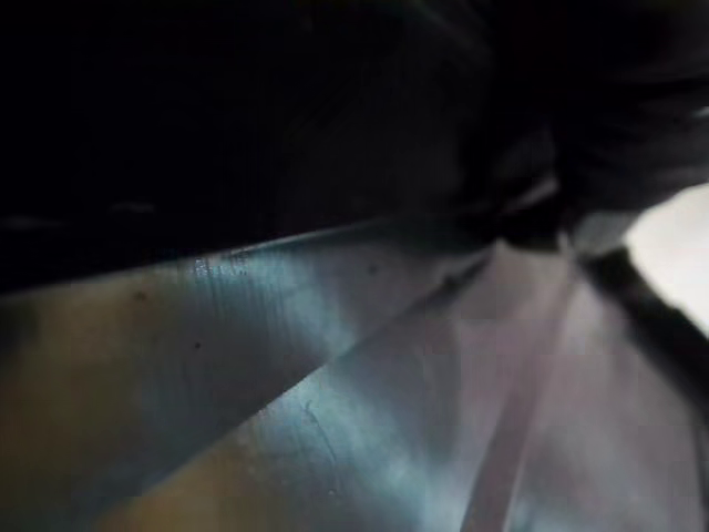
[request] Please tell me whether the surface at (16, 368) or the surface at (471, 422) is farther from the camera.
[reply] The surface at (471, 422)
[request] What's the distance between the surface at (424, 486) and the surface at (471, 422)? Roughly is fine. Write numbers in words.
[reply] Twenty-eight millimetres
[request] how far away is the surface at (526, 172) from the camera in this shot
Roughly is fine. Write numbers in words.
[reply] One hundred seventy-one millimetres
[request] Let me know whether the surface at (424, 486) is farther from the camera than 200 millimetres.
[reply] No
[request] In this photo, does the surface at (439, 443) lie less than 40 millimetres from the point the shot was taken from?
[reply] No
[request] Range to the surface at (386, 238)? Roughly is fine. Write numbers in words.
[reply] One hundred eight millimetres
